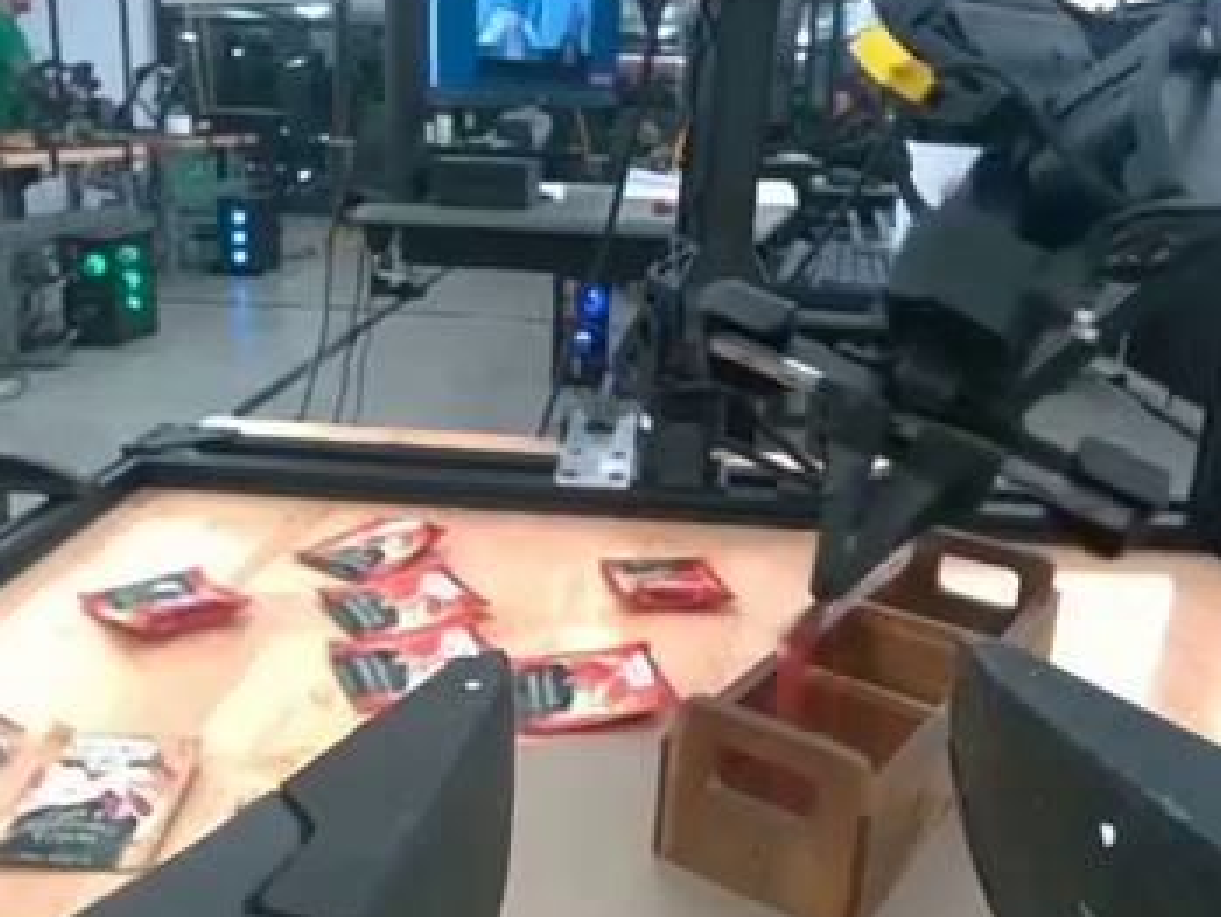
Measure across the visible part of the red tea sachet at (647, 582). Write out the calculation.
Actual size ≈ 6.5 cm
Opposite edges: (607, 582), (722, 582)
Size in pixels = 722 - 607 = 115 px
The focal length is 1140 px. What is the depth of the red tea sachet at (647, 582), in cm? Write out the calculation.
Distance from the camera = focal length * actual size / size in pixels = 1140 * 6.5 / 115 = 64.4 cm
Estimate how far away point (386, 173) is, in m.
1.263
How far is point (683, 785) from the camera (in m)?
0.404
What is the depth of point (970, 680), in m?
0.100
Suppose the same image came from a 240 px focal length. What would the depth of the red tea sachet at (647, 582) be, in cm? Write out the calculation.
Distance from the camera = focal length * actual size / size in pixels = 240 * 6.5 / 115 = 13.6 cm
